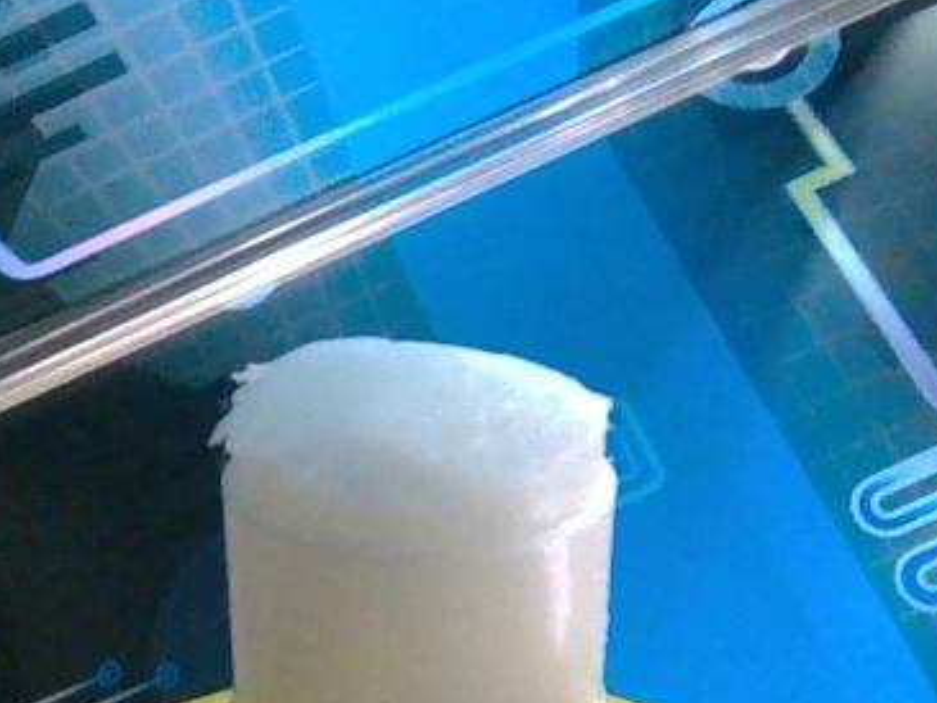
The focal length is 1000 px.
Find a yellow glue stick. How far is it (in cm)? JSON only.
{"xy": [419, 491], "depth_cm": 4.9}
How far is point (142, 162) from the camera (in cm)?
67.6
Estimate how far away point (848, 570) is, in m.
0.663
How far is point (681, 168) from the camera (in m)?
0.776
